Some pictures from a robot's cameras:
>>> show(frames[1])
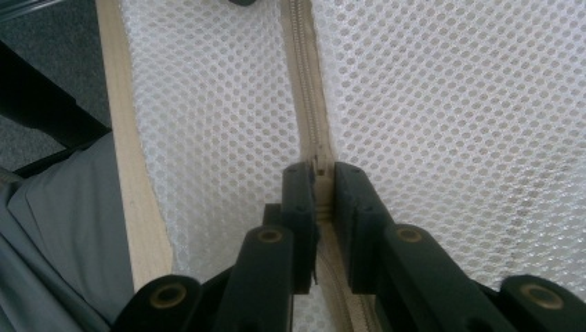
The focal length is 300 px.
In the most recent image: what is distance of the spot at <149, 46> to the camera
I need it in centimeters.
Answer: about 10.4 cm
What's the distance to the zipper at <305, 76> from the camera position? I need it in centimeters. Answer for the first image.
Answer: about 10.0 cm
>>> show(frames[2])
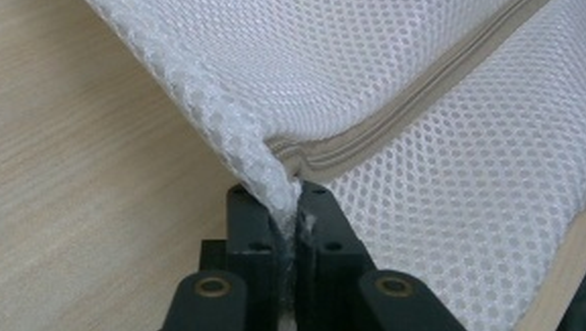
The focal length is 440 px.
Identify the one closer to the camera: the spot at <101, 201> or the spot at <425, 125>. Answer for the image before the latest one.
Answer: the spot at <425, 125>
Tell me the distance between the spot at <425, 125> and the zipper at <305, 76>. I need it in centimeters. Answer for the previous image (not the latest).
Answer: about 4.3 cm
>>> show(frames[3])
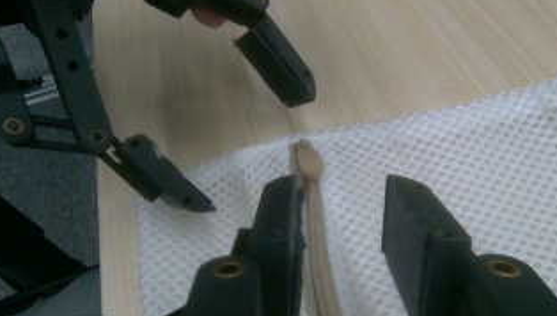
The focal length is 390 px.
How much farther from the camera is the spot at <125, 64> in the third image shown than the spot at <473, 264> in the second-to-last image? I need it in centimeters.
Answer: 9.7 cm
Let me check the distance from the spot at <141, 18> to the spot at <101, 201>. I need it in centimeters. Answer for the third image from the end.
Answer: about 14.6 cm
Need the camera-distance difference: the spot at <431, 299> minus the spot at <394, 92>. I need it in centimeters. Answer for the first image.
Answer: about -5.3 cm
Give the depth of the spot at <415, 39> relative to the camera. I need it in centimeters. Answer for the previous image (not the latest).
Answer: about 19.0 cm
